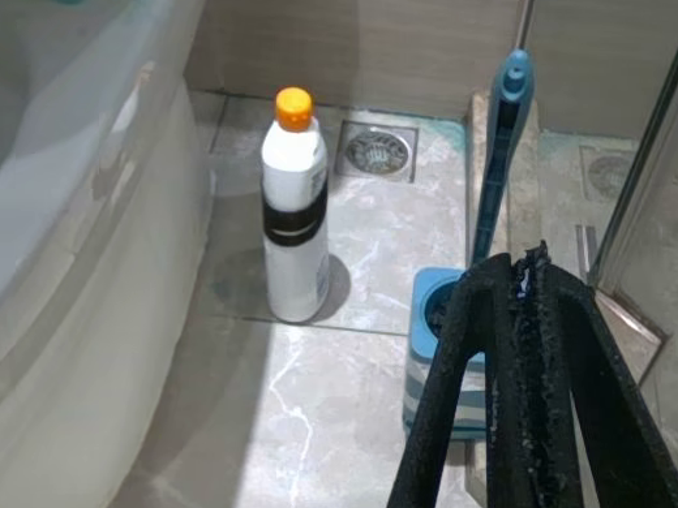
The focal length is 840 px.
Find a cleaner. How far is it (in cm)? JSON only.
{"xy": [291, 153], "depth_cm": 74.6}
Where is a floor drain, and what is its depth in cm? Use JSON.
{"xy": [377, 150], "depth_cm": 106.9}
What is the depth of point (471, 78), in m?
1.059
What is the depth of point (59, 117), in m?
0.501
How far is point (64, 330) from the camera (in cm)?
58.2
